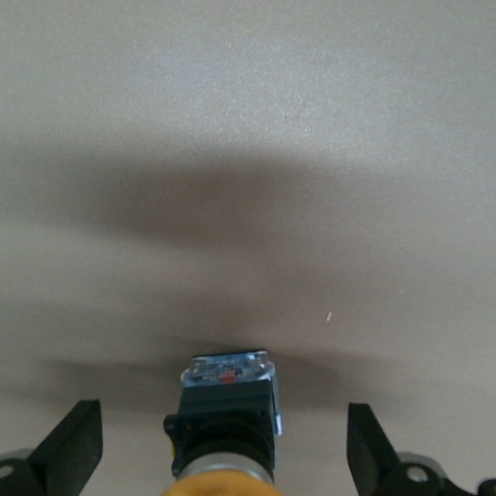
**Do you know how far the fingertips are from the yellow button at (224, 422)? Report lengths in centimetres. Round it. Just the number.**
3

